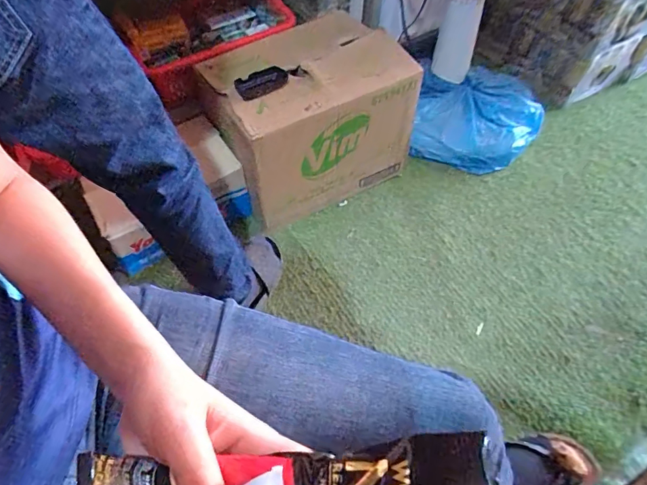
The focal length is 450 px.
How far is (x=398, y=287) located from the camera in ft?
3.355

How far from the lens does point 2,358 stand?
265 millimetres

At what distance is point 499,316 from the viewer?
1002 millimetres

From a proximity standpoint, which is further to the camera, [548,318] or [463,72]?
[463,72]

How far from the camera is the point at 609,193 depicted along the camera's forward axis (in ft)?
3.887

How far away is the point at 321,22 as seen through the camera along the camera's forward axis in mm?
1048

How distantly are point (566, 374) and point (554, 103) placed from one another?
806mm

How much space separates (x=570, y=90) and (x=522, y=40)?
0.191 m

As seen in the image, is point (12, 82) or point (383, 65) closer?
point (12, 82)

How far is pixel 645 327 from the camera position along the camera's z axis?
1.001 m

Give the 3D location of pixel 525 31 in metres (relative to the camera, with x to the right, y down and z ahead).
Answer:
(0.531, -0.567, 1.247)

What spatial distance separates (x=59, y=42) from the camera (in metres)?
0.369

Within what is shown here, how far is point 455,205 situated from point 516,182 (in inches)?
7.05

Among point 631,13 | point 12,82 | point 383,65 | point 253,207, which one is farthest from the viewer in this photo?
point 631,13

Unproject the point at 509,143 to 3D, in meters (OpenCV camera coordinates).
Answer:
(0.461, -0.253, 1.191)

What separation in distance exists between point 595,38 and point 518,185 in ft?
1.333

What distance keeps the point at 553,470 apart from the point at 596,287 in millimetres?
433

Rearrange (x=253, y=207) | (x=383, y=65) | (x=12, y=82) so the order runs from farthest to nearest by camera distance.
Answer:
(x=253, y=207), (x=383, y=65), (x=12, y=82)

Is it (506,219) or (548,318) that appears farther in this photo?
(506,219)

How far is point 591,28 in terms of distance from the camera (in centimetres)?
116.3

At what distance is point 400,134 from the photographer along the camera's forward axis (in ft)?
3.585

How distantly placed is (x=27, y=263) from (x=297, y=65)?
78.6 centimetres

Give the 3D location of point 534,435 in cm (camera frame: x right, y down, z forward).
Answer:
(36.0, 33.5, 85.5)
